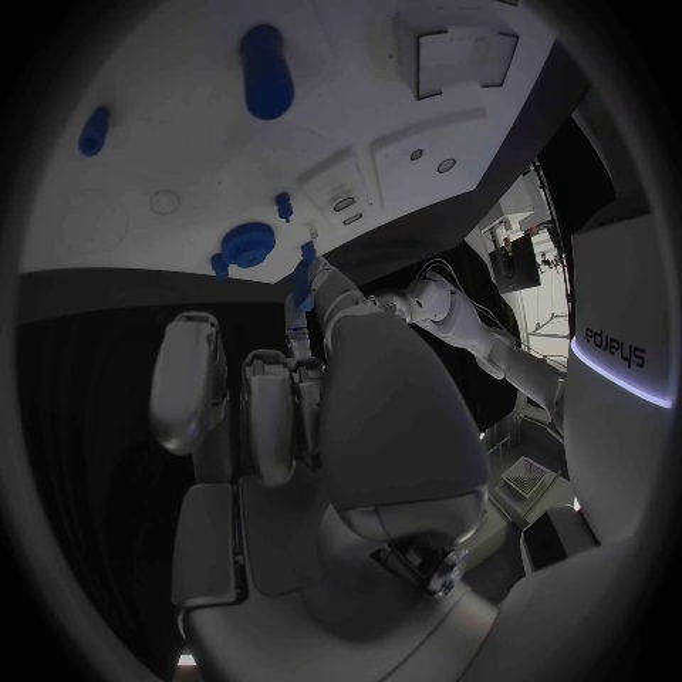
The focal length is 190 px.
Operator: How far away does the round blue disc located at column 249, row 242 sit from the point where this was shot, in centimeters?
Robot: The camera is 17.8 cm from the round blue disc located at column 249, row 242.
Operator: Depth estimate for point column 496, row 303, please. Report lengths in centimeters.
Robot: I'd estimate 119.7 cm.
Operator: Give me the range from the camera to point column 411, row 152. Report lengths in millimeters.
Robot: Somewhere near 133 mm.
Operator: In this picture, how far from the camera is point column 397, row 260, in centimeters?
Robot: Estimated at 55.4 cm.
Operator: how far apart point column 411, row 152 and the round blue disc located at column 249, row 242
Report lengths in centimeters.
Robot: Somewhere around 17.4 cm.
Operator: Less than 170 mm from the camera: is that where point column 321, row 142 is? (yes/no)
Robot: yes
